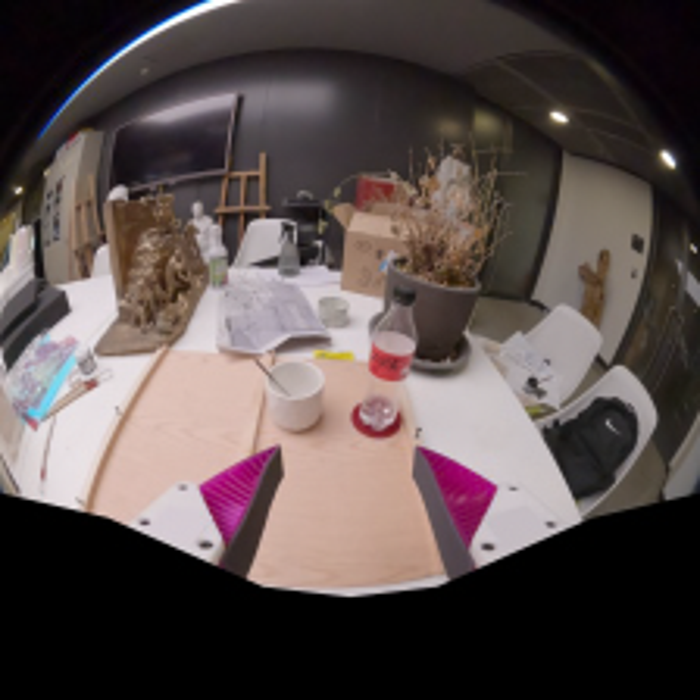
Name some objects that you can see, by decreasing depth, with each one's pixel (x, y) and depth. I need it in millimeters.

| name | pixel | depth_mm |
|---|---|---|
| wooden easel | [264, 207] | 2061 |
| white chair | [264, 235] | 1692 |
| white chair | [567, 339] | 1060 |
| cardboard box | [367, 239] | 827 |
| bronze sculpture | [164, 279] | 633 |
| gray plant pot | [442, 317] | 543 |
| white cup | [295, 392] | 460 |
| wooden board | [195, 417] | 414 |
| plastic bottle with red label | [395, 339] | 334 |
| wooden board | [348, 510] | 325 |

